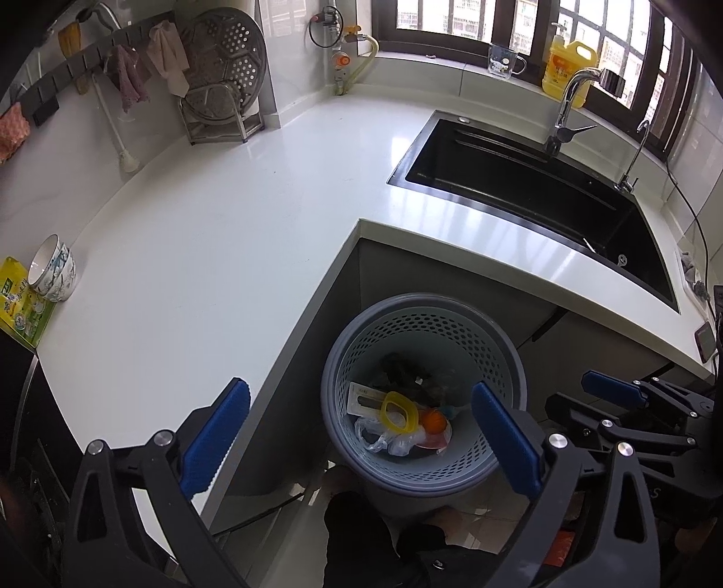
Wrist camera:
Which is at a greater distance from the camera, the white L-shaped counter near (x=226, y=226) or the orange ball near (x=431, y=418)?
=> the orange ball
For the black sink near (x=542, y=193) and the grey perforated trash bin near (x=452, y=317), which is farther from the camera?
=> the black sink
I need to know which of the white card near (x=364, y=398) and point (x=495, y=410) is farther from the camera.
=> the white card near (x=364, y=398)
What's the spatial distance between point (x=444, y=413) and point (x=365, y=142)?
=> about 54.0cm
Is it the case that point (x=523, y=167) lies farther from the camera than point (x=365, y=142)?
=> yes
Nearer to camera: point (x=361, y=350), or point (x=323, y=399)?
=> point (x=323, y=399)
